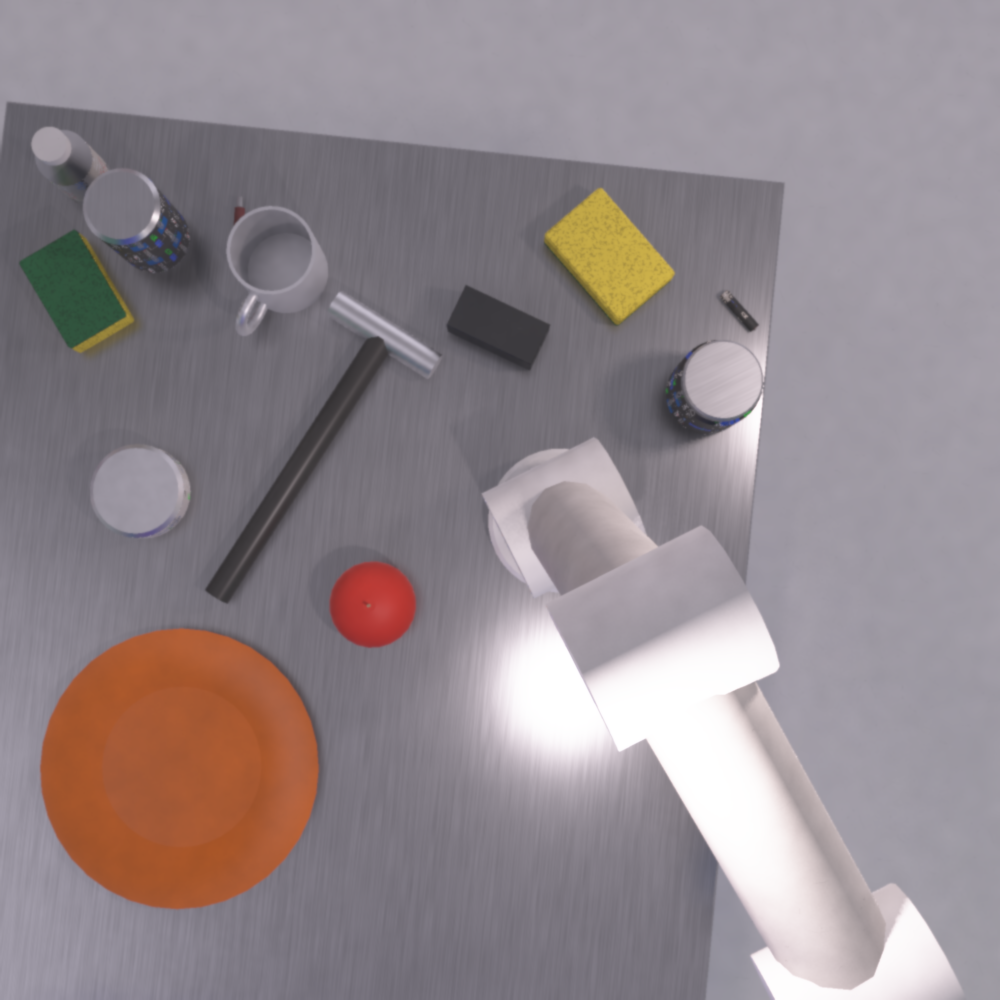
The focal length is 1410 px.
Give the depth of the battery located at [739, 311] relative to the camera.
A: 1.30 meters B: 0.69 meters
A: 1.30 meters
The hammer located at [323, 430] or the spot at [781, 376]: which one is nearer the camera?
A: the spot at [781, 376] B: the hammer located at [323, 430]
B: the hammer located at [323, 430]
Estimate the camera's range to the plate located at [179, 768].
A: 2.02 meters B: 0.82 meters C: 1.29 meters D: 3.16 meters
C: 1.29 meters
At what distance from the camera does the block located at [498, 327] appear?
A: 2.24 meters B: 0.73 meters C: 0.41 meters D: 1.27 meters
D: 1.27 meters
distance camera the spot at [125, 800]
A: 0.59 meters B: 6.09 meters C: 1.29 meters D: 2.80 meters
C: 1.29 meters
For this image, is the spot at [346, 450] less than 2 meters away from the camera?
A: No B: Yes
B: Yes
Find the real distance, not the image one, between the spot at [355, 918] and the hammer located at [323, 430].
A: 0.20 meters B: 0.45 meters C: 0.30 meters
B: 0.45 meters
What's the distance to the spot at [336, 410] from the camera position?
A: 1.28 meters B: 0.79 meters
A: 1.28 meters
